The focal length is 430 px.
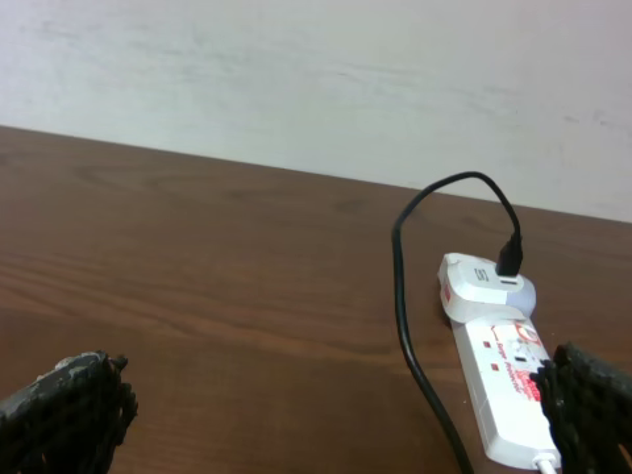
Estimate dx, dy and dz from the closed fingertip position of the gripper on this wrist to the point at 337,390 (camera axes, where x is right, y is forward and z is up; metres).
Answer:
(0.014, 0.208, -0.074)

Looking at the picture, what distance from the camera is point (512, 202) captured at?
0.630 meters

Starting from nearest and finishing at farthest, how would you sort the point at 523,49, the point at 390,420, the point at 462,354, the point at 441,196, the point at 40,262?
the point at 390,420, the point at 462,354, the point at 40,262, the point at 523,49, the point at 441,196

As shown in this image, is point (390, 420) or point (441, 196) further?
point (441, 196)

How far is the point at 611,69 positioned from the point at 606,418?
0.609 meters

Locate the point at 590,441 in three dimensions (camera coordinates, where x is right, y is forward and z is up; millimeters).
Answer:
(54, 82, -40)

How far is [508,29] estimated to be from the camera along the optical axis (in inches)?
20.22

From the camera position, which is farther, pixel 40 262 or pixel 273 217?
pixel 273 217

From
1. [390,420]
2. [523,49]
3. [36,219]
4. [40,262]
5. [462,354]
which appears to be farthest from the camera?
[523,49]

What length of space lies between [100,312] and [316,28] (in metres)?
0.405

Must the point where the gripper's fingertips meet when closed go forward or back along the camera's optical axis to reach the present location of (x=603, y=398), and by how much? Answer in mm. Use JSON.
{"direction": "back", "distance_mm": 19}

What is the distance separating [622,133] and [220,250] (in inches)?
21.75

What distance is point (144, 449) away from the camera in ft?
0.819

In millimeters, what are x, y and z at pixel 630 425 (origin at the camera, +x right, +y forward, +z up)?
(52, 69, -31)

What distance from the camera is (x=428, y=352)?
13.57 inches

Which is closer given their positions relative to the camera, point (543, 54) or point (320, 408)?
point (320, 408)

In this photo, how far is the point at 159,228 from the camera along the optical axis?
1.491 ft

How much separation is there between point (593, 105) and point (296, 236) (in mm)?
431

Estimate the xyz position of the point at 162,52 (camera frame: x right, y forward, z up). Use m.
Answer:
(-0.199, 0.553, 0.240)

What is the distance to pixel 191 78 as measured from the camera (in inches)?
22.31

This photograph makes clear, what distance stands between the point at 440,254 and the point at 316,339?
0.669ft

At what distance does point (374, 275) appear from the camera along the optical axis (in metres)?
0.427

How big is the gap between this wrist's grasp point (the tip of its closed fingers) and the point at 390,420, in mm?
217

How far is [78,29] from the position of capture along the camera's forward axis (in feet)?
1.806

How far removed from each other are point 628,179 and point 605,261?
171 mm

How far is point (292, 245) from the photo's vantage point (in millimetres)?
457

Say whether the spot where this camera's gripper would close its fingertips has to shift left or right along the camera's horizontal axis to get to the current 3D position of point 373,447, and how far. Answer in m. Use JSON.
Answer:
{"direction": "right", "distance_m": 0.035}
